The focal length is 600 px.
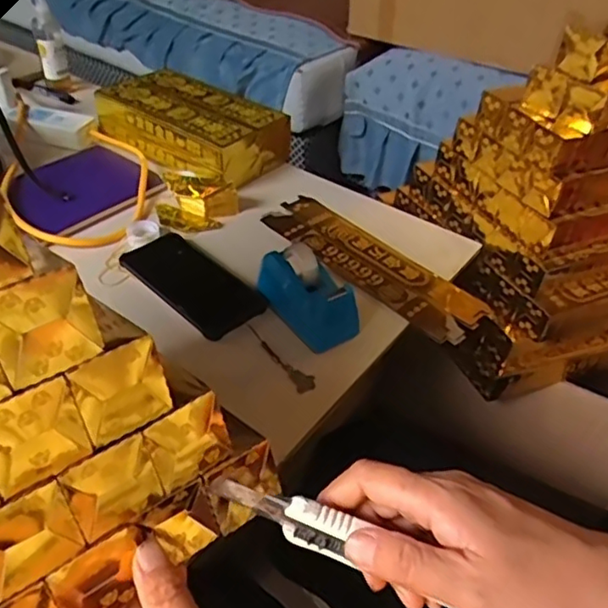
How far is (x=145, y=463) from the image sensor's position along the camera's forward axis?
0.30 meters

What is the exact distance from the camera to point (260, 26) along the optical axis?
154.3cm

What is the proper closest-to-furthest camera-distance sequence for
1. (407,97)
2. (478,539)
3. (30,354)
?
1. (30,354)
2. (478,539)
3. (407,97)

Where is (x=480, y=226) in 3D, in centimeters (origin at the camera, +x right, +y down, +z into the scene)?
(21.9, -9.6, 74.0)

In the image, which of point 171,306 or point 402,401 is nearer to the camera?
point 171,306

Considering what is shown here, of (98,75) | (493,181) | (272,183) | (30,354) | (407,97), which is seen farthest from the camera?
(98,75)

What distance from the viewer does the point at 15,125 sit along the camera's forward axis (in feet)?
2.76

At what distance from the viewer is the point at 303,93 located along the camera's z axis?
1395 mm

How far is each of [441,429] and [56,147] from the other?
69.2cm

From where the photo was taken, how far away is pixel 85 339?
10.52 inches

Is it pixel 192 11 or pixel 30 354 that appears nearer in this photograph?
pixel 30 354

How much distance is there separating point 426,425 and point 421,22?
103.7 centimetres

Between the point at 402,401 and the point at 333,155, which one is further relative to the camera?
the point at 333,155

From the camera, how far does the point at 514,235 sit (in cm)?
69.7

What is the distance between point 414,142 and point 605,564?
4.129 ft

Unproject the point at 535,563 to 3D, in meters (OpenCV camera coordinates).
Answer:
(0.107, 0.120, 0.278)

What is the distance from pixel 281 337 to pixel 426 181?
36.3cm

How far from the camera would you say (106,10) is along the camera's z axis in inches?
68.96

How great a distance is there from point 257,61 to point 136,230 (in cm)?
88.9

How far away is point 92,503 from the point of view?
0.29 metres

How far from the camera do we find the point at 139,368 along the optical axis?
0.28 metres

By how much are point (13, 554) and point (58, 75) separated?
0.92 m

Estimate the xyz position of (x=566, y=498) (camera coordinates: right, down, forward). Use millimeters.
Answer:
(360, 267, 824)
